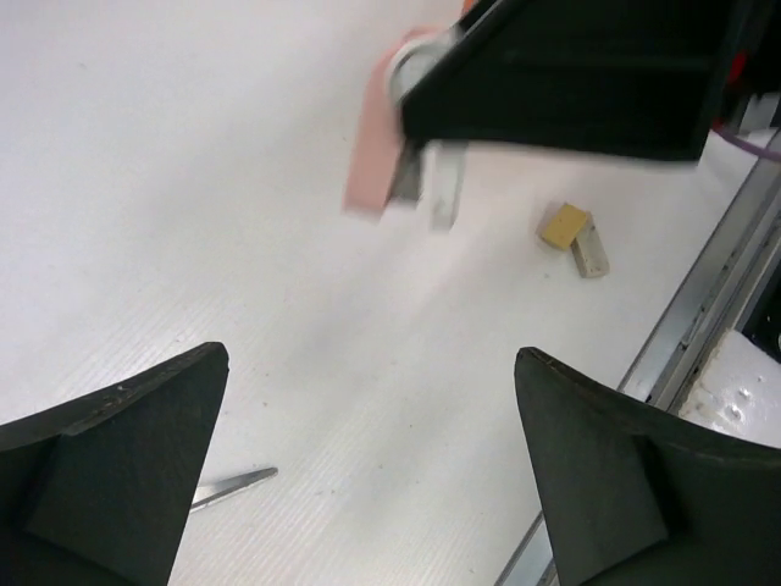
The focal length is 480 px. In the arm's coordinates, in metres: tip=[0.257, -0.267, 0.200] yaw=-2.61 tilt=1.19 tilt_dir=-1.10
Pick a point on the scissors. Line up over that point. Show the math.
Scissors: pixel (212, 493)
Spot straight below the gripper: (333, 405)
Offset right in the picture ≈ -0.074 m
Offset up in the picture ≈ -0.057 m
Picture right, in the arm's axes = (cos(yaw), sin(yaw)) = (cos(-2.61), sin(-2.61)) = (-0.862, -0.507)
Picture up, in the arm's axes = (-sin(yaw), cos(yaw)) = (0.507, -0.862)
Move = offset right · picture right + offset up · picture up = -0.074 · (-0.862, -0.507) + (-0.057) · (0.507, -0.862) = (0.035, 0.087) m
New position = tip + move = (0.257, -0.267) + (0.035, 0.087) = (0.292, -0.180) m
Length of the move = √(0.035² + 0.087²) = 0.094 m
Lined up to begin with (within 0.02 m)? 0.094 ≥ 0.02, so no
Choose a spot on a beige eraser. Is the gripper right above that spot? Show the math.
Beige eraser: pixel (570, 220)
Spot straight below the gripper: (333, 405)
Offset right in the picture ≈ 0.175 m
Offset up in the picture ≈ 0.140 m
Picture right, in the arm's axes = (cos(yaw), sin(yaw)) = (cos(-2.61), sin(-2.61)) = (-0.862, -0.507)
Picture up, in the arm's axes = (-sin(yaw), cos(yaw)) = (0.507, -0.862)
Move = offset right · picture right + offset up · picture up = 0.175 · (-0.862, -0.507) + 0.140 · (0.507, -0.862) = (-0.080, -0.209) m
New position = tip + move = (0.257, -0.267) + (-0.080, -0.209) = (0.177, -0.476) m
Length of the move = √((-0.080)² + (-0.209)²) = 0.224 m
Lined up (within 0.02 m)? 0.224 ≥ 0.02, so no
